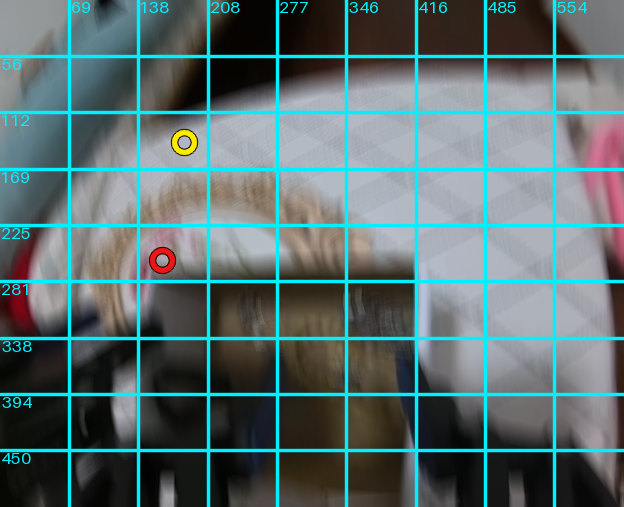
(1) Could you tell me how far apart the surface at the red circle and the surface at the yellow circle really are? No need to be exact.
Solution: About 6 in apart.
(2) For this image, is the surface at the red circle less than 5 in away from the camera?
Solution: no
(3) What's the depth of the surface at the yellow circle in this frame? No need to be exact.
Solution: About 14 in from the camera.
